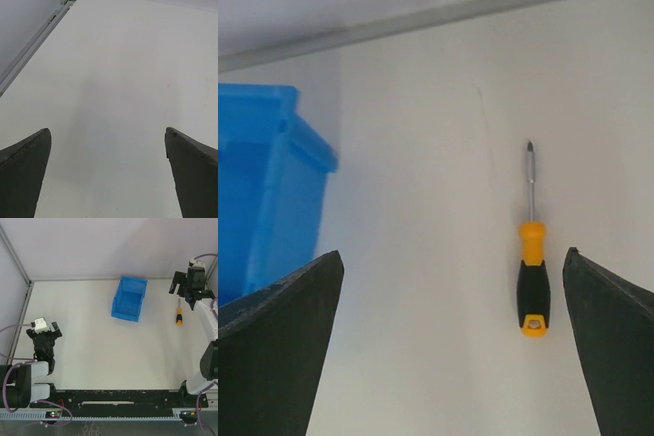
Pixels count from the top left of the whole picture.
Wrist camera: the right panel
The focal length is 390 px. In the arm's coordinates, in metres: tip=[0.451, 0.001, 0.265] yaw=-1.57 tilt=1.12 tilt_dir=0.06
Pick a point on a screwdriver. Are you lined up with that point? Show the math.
Screwdriver: pixel (533, 274)
Where the gripper would land, going straight down: (482, 291)
Offset right in the image ≈ 0.048 m
Offset up in the image ≈ 0.015 m
Image right, in the arm's axes = (cos(yaw), sin(yaw)) = (cos(-1.57), sin(-1.57)) = (0.001, -1.000)
Image up, in the arm's axes = (-sin(yaw), cos(yaw)) = (1.000, 0.001)
Move = offset right · image right + offset up · image up = 0.048 · (0.001, -1.000) + 0.015 · (1.000, 0.001) = (0.015, -0.048) m
New position = tip + move = (0.451, 0.001) + (0.015, -0.048) = (0.466, -0.047) m
Distance to move = √(0.015² + (-0.048)²) = 0.050 m
Lined up (within 0.02 m)? 0.050 ≥ 0.02, so no
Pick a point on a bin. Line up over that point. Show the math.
Bin: pixel (280, 204)
Where the gripper would land, going straight down: (482, 291)
Offset right in the image ≈ -0.165 m
Offset up in the image ≈ 0.068 m
Image right, in the arm's axes = (cos(yaw), sin(yaw)) = (cos(-1.57), sin(-1.57)) = (0.001, -1.000)
Image up, in the arm's axes = (-sin(yaw), cos(yaw)) = (1.000, 0.001)
Move = offset right · image right + offset up · image up = -0.165 · (0.001, -1.000) + 0.068 · (1.000, 0.001) = (0.068, 0.165) m
New position = tip + move = (0.451, 0.001) + (0.068, 0.165) = (0.519, 0.166) m
Distance to move = √(0.068² + 0.165²) = 0.178 m
Lined up before the move (within 0.02 m)? 0.178 ≥ 0.02, so no
